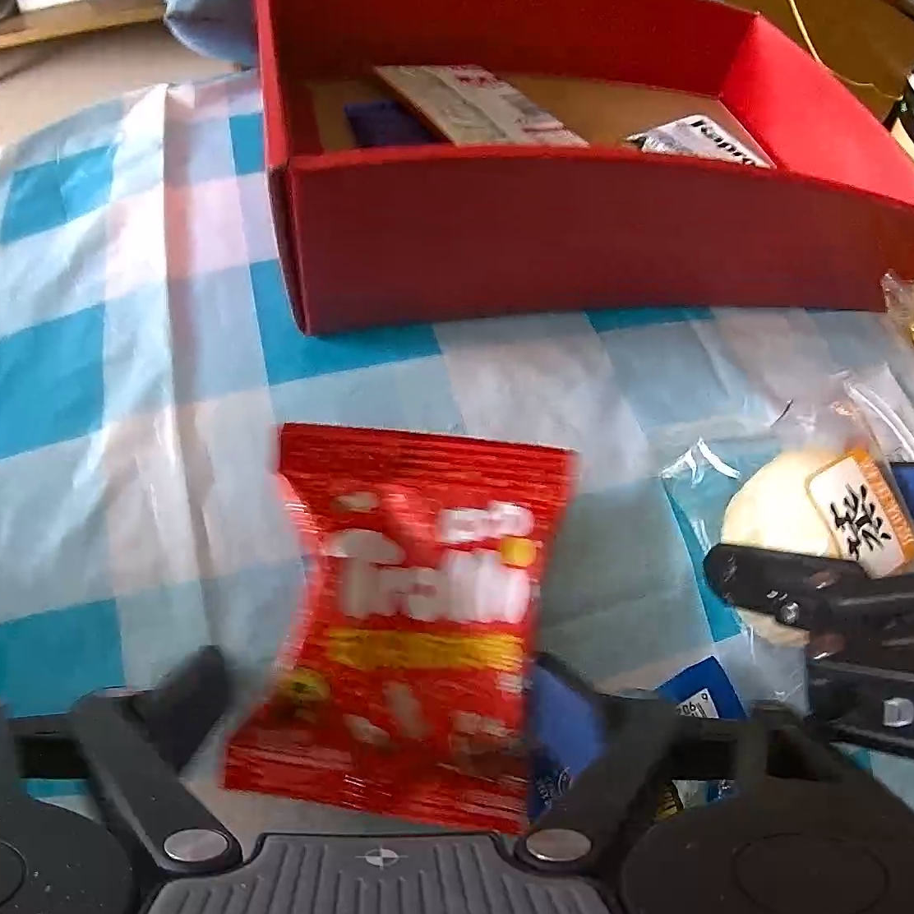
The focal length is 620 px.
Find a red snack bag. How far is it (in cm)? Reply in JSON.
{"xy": [415, 625], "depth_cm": 14.1}
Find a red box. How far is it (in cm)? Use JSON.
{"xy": [547, 239], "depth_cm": 16.3}
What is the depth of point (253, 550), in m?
0.168
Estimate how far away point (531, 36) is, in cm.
23.7
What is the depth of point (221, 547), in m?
0.168
